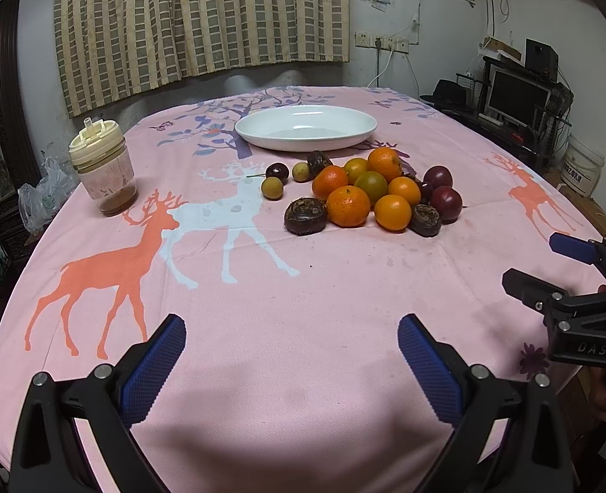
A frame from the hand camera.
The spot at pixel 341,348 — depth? 163 millimetres or so.
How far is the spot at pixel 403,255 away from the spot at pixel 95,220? Around 391 millimetres.
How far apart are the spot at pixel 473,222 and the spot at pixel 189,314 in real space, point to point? Around 311 millimetres.
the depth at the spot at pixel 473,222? Around 259 millimetres.
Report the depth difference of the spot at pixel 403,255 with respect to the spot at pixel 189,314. Looks like 38 millimetres.
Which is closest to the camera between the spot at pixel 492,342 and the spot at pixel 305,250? Pretty sure it's the spot at pixel 492,342.
